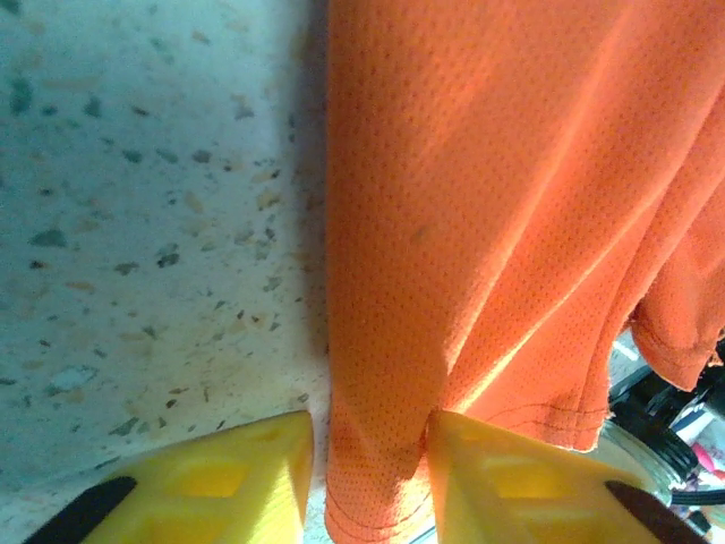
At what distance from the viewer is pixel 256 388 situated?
0.255 ft

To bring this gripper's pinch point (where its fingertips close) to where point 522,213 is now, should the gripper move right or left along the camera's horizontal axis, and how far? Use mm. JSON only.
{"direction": "right", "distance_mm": 25}

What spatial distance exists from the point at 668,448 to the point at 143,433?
0.23 meters

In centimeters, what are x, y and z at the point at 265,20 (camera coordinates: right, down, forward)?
(-1.0, -2.7, 4.7)

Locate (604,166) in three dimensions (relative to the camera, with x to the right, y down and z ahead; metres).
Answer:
(0.047, -0.021, 0.086)

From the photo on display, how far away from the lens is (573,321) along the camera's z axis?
0.12m

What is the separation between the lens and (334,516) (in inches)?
4.05

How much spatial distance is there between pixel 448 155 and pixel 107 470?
0.235ft

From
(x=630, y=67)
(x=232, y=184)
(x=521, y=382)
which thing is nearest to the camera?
(x=232, y=184)

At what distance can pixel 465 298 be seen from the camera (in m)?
0.07

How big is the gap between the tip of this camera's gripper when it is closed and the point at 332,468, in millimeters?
14

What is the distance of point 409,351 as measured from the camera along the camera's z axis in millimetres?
76

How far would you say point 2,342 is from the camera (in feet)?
0.17

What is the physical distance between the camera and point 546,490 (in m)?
0.07

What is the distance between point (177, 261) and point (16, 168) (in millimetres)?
19

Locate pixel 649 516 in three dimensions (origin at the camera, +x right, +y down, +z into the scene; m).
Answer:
(0.037, 0.031, 0.056)

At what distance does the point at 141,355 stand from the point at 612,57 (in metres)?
0.08

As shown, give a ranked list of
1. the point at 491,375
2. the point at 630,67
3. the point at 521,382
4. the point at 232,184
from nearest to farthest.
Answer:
the point at 232,184 < the point at 630,67 < the point at 491,375 < the point at 521,382

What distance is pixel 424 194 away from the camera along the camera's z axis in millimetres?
62

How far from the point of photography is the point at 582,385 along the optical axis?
0.441 ft

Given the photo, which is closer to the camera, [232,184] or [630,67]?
[232,184]

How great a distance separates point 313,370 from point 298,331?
0.01m

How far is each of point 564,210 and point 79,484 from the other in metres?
0.10

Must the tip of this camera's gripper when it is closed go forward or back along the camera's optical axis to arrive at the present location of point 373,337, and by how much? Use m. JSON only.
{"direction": "back", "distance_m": 0.020}

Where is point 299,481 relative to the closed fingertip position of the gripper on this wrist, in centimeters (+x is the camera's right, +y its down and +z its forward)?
(-1.2, 0.3, -1.5)

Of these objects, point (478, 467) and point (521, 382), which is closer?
point (478, 467)
